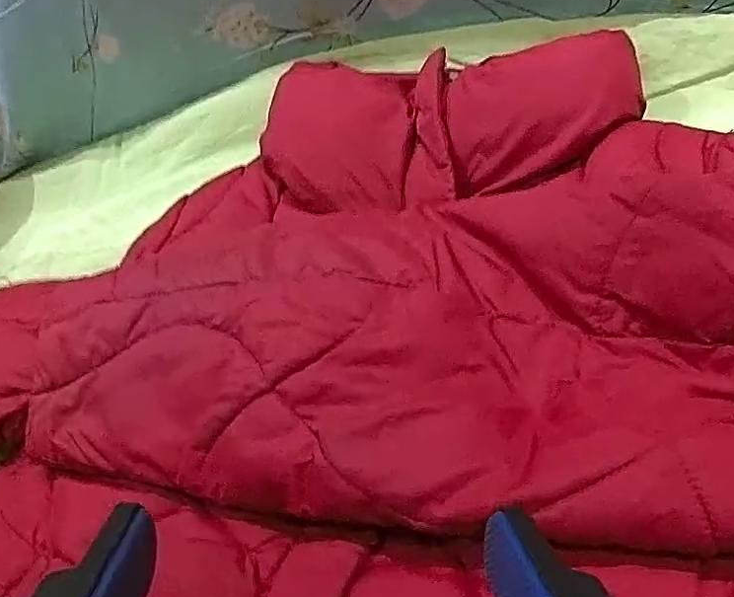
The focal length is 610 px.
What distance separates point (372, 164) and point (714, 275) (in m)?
0.226

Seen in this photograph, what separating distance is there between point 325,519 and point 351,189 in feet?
0.678

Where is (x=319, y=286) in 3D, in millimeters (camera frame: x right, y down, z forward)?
(-21, -5, 269)

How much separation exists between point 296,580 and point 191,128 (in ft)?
1.381

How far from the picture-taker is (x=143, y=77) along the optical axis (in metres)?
0.526

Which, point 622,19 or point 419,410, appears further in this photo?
point 622,19

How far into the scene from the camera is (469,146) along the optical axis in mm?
349

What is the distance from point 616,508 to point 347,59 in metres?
0.400

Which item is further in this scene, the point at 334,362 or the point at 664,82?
the point at 664,82

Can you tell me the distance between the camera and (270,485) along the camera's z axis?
23.9 cm

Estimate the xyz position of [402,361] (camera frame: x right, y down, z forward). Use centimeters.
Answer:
(1.4, 2.5, 23.9)

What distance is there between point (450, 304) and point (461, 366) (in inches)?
1.19

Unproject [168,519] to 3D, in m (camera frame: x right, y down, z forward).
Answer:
(-0.094, 0.105, 0.267)

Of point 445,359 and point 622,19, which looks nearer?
point 445,359

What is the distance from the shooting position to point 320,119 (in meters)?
0.399

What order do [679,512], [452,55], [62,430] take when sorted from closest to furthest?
1. [679,512]
2. [62,430]
3. [452,55]

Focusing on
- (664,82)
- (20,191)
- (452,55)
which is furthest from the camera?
(20,191)

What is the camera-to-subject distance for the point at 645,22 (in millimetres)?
379

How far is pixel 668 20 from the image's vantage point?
36.8 cm

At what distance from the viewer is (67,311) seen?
0.341 metres

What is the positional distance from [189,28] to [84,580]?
498 mm

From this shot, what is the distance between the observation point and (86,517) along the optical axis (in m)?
0.279

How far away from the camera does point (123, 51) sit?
50.5 cm
